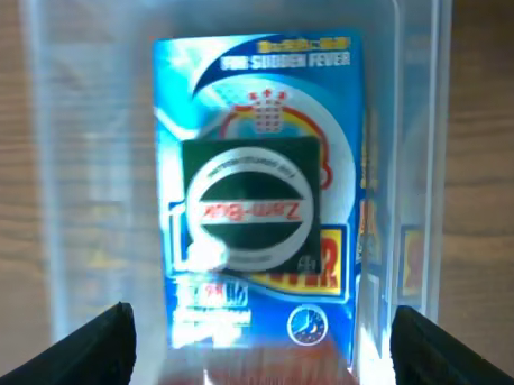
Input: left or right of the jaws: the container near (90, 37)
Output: Left.
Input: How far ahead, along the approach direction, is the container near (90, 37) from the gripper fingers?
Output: About 16.7 centimeters.
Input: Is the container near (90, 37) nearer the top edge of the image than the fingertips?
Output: Yes.
